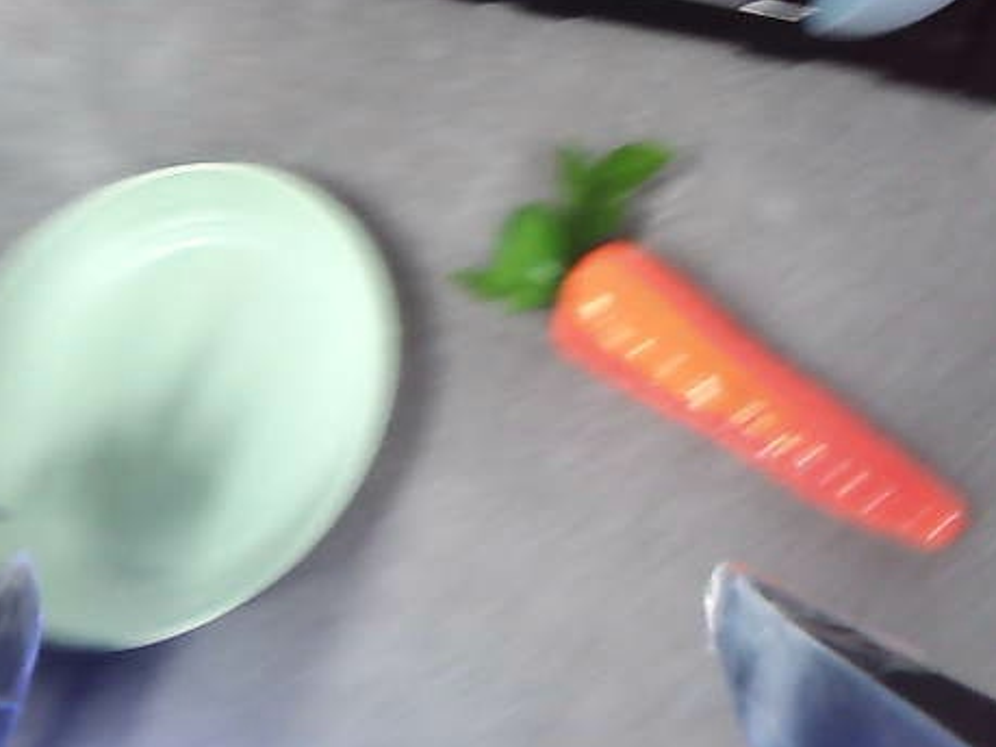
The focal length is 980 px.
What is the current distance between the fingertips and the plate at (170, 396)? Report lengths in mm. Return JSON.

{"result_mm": 285}

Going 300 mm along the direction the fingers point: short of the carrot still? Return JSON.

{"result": false}

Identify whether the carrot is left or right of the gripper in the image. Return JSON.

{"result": "right"}

